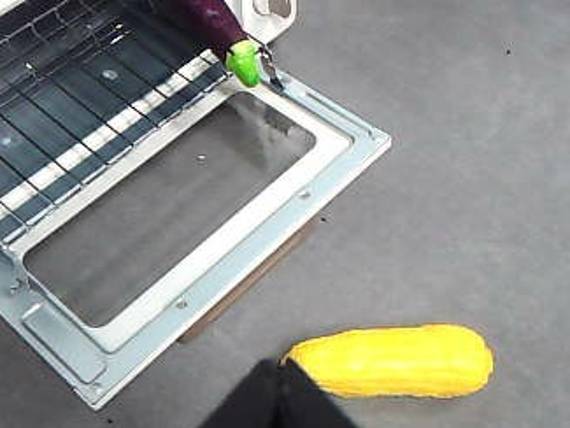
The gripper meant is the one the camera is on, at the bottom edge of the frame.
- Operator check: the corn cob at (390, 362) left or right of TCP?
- right
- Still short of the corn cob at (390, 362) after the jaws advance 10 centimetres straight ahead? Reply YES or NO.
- YES
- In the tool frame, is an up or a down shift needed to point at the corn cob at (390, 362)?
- down
